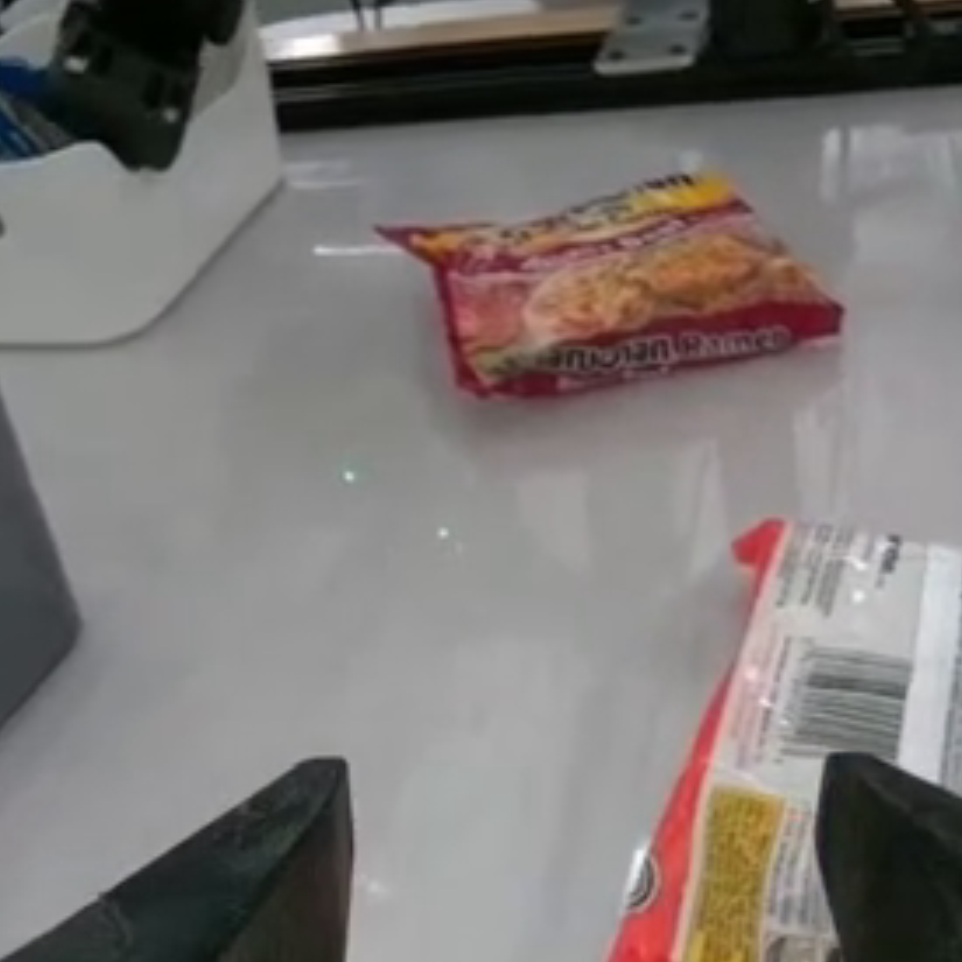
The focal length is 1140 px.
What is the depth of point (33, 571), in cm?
31.5
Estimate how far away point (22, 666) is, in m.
0.316
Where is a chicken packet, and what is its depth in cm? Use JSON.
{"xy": [620, 292], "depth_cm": 37.5}
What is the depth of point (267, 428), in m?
0.413
